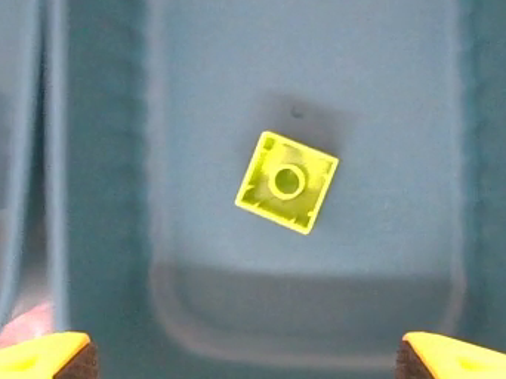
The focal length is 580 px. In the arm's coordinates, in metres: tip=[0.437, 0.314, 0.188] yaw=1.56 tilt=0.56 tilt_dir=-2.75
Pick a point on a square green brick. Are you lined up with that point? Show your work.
Square green brick: at (286, 179)
Going straight down, the gripper lands at: (332, 245)
Offset right in the image ≈ -0.017 m
Offset up in the image ≈ 0.029 m
Image right, in the arm's axes = (cos(yaw), sin(yaw)) = (cos(1.56), sin(1.56)) = (0.011, 1.000)
Image up, in the arm's axes = (-sin(yaw), cos(yaw)) = (-1.000, 0.011)
Move = offset right × image right + offset up × image up = -0.017 × (0.011, 1.000) + 0.029 × (-1.000, 0.011) = (-0.029, -0.017) m
New position = tip + move = (0.437, 0.314) + (-0.029, -0.017) = (0.408, 0.297) m
Length of the move = √((-0.029)² + (-0.017)²) = 0.034 m
Lined up (within 0.02 m)? 0.034 ≥ 0.02, so no
